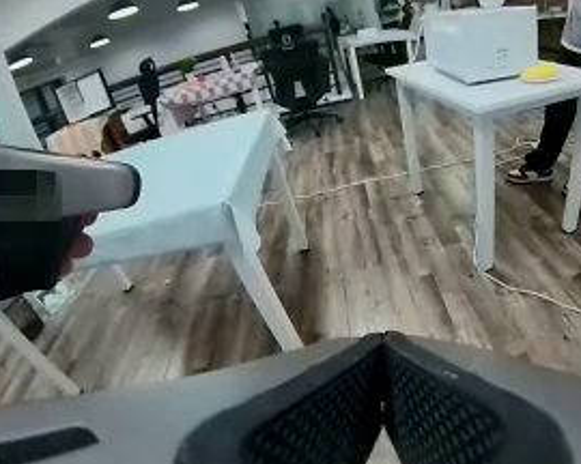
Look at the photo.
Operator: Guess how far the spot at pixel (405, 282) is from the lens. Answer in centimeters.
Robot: Roughly 132.4 centimeters from the viewpoint.
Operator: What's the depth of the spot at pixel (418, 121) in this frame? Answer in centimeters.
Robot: 265.9 centimeters, roughly.
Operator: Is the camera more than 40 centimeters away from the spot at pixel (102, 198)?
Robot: Nope.
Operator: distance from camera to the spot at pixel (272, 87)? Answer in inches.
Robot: The camera is 113.8 inches from the spot at pixel (272, 87).
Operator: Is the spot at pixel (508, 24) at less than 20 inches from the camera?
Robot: Nope.
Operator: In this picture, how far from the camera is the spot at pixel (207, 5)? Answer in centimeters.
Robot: Roughly 435.4 centimeters from the viewpoint.
